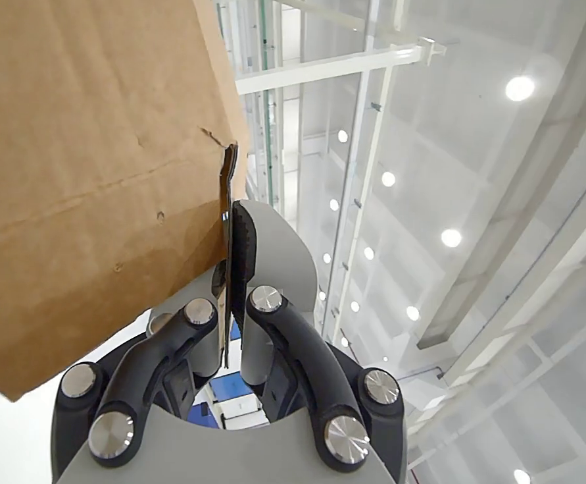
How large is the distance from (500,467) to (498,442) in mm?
389

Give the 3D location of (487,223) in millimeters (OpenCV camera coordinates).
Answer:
(2214, -205, 4036)

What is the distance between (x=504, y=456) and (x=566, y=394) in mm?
1648

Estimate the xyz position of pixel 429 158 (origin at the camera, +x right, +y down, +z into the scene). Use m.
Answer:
(1.775, -1.119, 4.554)

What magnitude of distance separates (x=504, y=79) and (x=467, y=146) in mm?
814

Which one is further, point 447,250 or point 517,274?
point 447,250

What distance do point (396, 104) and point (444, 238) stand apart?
6.602ft

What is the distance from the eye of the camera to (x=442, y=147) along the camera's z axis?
4.317 meters

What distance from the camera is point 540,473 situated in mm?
4361

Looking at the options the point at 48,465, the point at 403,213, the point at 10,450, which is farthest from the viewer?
the point at 403,213

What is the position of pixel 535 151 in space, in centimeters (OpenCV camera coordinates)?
(240.8, -90.3, 344.0)

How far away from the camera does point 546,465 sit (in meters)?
4.254

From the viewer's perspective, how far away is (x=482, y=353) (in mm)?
4371

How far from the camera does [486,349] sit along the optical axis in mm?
4307

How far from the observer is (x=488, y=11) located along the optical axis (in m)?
3.278

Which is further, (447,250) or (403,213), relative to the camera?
(403,213)

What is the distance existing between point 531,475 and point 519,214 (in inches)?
134.37

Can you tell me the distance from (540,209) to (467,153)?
961mm

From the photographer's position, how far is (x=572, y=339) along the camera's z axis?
3676 mm

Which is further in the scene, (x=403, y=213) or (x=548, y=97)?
(x=403, y=213)

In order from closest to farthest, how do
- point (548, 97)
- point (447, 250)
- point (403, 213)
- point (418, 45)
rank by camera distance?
point (548, 97), point (418, 45), point (447, 250), point (403, 213)

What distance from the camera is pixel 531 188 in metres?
3.597

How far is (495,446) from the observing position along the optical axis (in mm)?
4977
